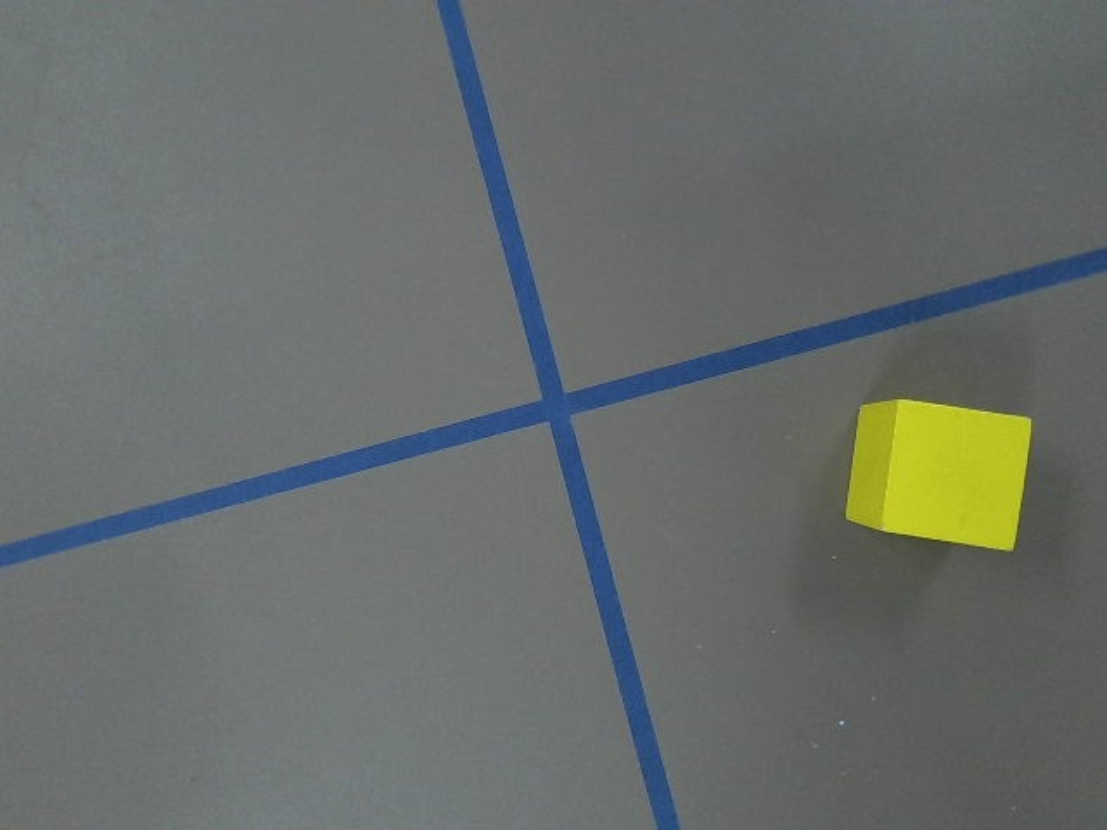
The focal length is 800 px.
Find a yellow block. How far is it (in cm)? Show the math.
Location: (940, 471)
Endpoints: (928, 537), (947, 407)
Size in the image = √((947 - 928)² + (537 - 407)²) = 131 px
Actual size ≈ 4.9 cm
Depth = focal length × actual size / size in the image = 800 × 4.9 / 131 = 29.9 cm
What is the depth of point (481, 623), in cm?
36.3
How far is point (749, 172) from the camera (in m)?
0.356
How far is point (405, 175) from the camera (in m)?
0.367
